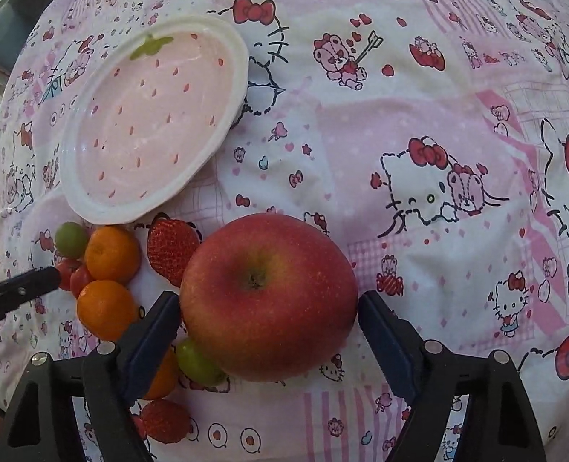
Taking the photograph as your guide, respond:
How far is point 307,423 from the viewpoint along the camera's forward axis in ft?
0.385

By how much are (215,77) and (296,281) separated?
17.2 centimetres

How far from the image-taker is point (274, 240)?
0.102m

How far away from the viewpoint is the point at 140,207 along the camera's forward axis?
0.510 ft

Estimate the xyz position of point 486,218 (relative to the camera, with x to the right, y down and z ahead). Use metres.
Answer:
(0.107, -0.006, 0.108)

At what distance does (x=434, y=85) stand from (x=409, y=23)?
0.194 ft

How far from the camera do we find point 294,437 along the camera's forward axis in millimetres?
116

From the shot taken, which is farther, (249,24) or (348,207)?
(249,24)

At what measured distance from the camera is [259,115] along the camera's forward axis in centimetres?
15.9

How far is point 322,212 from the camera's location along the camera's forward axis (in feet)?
0.456

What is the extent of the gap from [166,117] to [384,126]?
0.546 feet

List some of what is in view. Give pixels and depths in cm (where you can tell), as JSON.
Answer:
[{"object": "big red apple", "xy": [267, 295], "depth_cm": 9.3}, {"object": "pink strawberry-print plate", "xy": [238, 82], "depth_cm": 15.4}, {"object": "small green fruit", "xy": [199, 361]}, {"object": "strawberry", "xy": [165, 420], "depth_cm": 11.4}]

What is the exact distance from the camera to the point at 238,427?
0.412 ft

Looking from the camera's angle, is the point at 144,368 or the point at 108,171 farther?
the point at 108,171

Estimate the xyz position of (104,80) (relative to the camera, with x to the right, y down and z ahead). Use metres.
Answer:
(-0.183, -0.156, 0.190)

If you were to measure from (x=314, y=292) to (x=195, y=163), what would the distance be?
0.108 meters

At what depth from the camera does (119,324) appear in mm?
131

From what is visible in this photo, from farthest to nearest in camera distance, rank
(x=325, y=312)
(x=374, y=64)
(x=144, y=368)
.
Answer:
1. (x=374, y=64)
2. (x=325, y=312)
3. (x=144, y=368)
